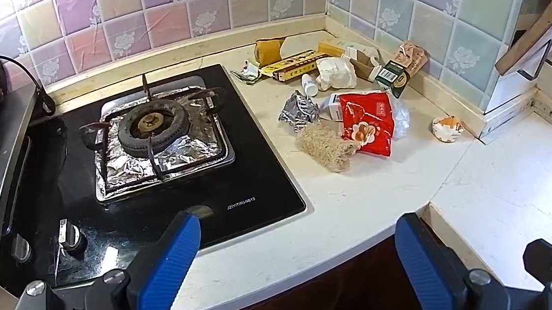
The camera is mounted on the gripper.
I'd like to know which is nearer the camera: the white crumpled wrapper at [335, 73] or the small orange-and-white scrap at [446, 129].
The small orange-and-white scrap.
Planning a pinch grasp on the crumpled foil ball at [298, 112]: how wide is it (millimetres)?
~54 mm.
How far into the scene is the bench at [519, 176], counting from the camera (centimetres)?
~42.3 cm.
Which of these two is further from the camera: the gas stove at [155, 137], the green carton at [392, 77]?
The green carton.
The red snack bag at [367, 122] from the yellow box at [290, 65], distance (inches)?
~8.6 in.
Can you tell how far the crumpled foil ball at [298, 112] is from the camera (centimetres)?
~47.4 cm.
